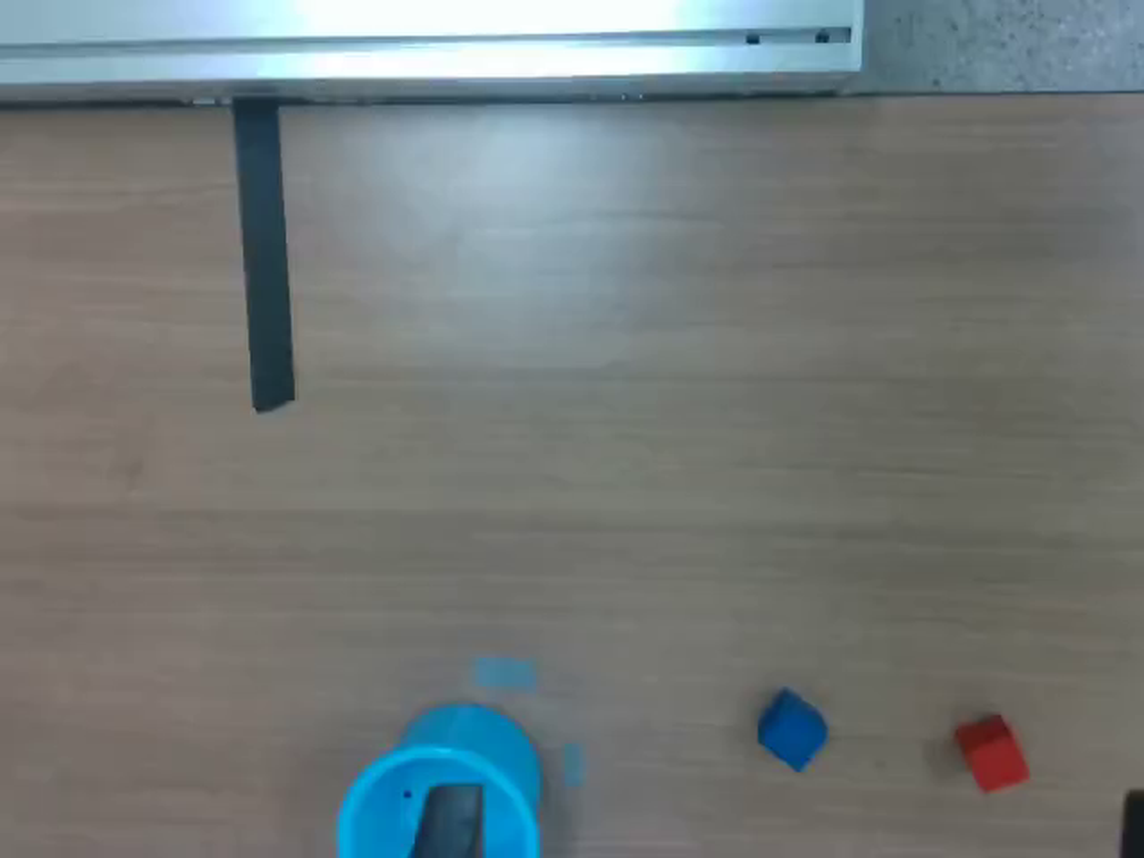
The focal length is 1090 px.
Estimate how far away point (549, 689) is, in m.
0.594
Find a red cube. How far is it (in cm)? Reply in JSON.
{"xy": [991, 749], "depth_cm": 54.9}
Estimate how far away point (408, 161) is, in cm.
55.5
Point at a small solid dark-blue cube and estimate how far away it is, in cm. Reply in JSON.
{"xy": [792, 728], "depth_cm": 55.7}
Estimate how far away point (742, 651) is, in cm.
57.9
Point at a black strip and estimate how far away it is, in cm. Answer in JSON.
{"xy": [256, 117], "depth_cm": 55.8}
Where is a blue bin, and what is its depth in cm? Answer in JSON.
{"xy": [462, 742], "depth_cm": 54.0}
